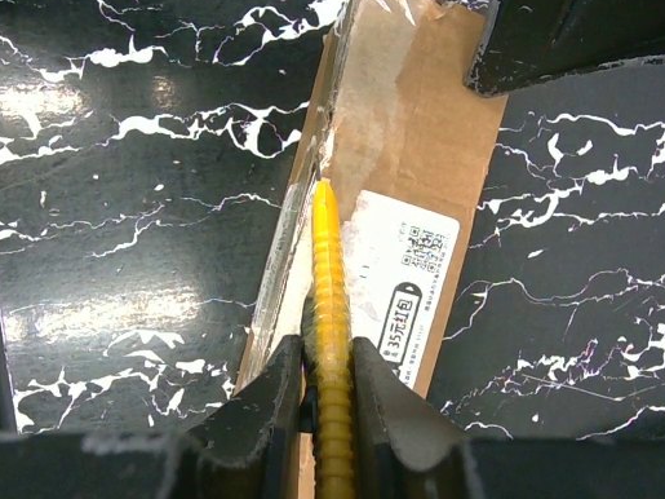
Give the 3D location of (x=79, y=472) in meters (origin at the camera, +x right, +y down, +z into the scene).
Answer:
(-0.016, 0.014, 0.032)

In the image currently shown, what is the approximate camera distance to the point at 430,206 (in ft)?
0.680

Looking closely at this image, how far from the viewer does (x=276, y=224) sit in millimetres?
269

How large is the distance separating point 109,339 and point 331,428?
0.188 meters

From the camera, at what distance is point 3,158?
0.790 ft

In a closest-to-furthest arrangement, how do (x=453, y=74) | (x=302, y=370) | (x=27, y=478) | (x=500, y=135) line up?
1. (x=27, y=478)
2. (x=302, y=370)
3. (x=453, y=74)
4. (x=500, y=135)

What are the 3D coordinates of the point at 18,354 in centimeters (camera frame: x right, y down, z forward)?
(-15.6, 5.2, 24.7)

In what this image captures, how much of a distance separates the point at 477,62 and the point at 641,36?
58 millimetres

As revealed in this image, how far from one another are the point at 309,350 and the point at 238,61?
0.183 metres

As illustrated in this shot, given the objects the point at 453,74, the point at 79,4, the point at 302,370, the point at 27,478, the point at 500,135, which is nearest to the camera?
the point at 27,478

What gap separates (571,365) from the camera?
0.311 metres

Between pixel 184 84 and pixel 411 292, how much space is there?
0.502ft

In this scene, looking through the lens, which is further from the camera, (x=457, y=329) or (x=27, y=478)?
(x=457, y=329)

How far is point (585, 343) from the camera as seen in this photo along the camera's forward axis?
1.025 ft

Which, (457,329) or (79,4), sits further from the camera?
(457,329)

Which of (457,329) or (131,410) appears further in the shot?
(457,329)

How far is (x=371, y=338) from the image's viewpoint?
20.5 cm

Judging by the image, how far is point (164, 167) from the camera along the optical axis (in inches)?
10.07

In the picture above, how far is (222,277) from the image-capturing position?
265 millimetres

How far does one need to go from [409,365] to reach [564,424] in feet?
0.548

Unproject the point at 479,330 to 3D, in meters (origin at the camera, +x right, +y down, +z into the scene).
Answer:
(0.087, 0.048, 0.297)

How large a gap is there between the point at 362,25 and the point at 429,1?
0.093 ft

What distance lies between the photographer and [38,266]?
0.808 feet
